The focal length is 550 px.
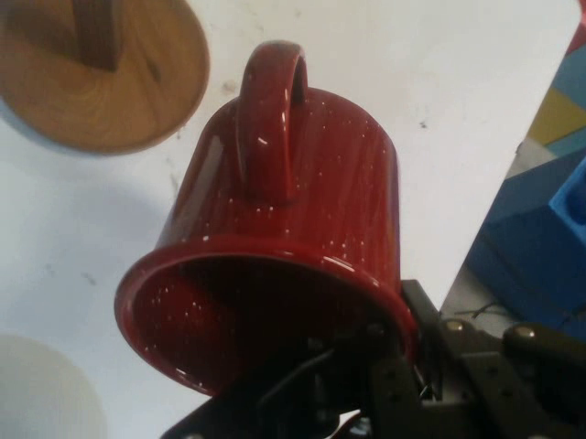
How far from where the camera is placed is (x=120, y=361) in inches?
14.57

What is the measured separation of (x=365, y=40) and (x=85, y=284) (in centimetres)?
29.8

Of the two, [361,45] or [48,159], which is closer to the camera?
[48,159]

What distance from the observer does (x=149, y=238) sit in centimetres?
39.0

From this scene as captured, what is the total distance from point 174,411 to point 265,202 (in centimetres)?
27.7

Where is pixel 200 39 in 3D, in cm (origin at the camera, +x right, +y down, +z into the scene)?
(-6.9, -13.3, 41.3)

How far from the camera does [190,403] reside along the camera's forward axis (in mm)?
378

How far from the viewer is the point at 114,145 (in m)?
0.385

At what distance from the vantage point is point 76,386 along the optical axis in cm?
36.0

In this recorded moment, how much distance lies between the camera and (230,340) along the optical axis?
20.6cm

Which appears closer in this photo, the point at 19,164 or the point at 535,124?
the point at 19,164

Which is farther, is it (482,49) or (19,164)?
(482,49)

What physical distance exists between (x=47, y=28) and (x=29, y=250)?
15.2 cm

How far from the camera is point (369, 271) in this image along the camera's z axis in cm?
14.1

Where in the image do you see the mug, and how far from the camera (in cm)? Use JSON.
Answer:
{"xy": [283, 229], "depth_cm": 13.7}

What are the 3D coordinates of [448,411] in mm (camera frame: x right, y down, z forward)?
(30, 37, 107)

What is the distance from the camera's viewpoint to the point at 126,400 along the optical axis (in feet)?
1.204

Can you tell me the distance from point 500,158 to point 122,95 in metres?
0.319
